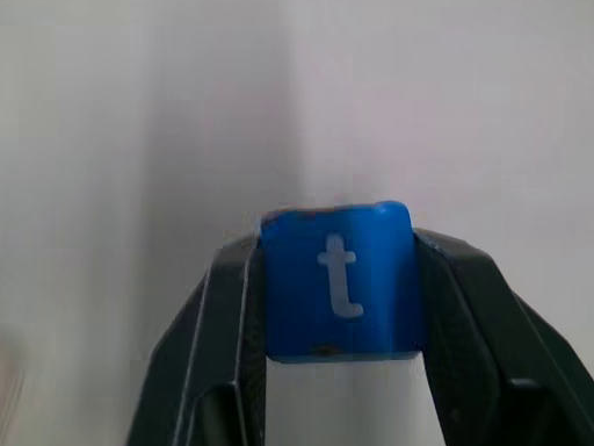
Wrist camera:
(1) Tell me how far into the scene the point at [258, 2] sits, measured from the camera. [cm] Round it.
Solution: 16 centimetres
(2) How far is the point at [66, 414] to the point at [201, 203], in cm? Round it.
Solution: 7 centimetres
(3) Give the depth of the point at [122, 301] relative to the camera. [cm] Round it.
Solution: 13 centimetres
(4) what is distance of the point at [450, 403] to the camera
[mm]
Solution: 74 millimetres
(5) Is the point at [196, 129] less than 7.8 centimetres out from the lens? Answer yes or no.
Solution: no
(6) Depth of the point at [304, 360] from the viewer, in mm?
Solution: 89 millimetres
